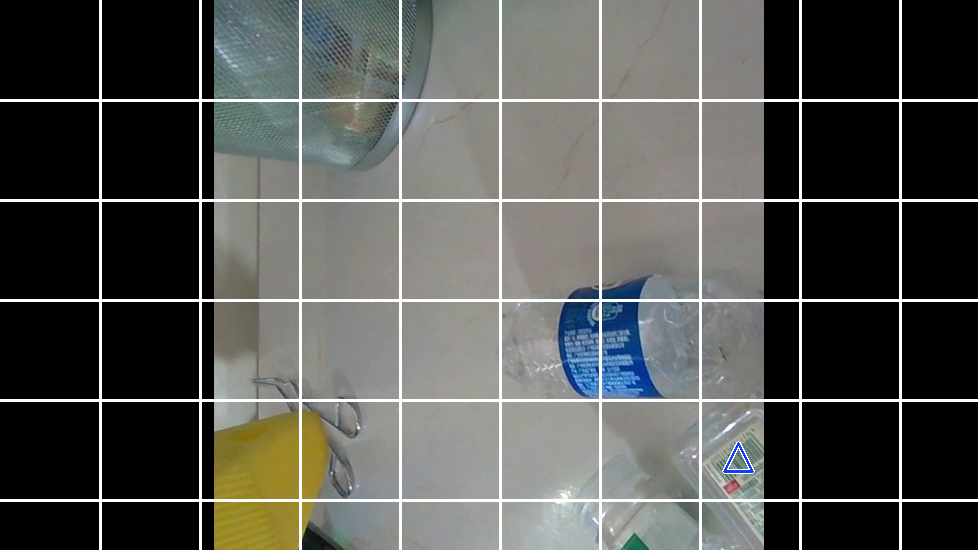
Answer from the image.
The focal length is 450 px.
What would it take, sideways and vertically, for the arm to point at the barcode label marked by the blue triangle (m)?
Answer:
right by 0.067, then down by 0.056
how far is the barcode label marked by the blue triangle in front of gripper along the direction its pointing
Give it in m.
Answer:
0.044
